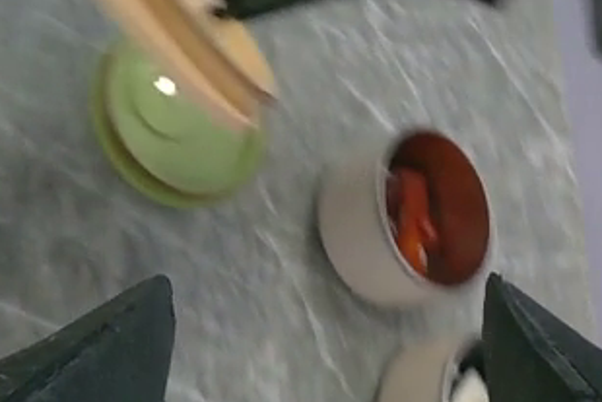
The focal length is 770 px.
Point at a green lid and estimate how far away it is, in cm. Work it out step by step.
Position in the image: (169, 150)
Edges: (93, 90), (239, 184)
Size in the image = sqrt((239 - 93)^2 + (184 - 90)^2) = 174 px
Actual size ≈ 9.7 cm
Depth = focal length * actual size / size in the image = 770 * 9.7 / 174 = 42.9 cm
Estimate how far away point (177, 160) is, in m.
0.435
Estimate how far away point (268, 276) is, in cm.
47.3
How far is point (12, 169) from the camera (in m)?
0.382
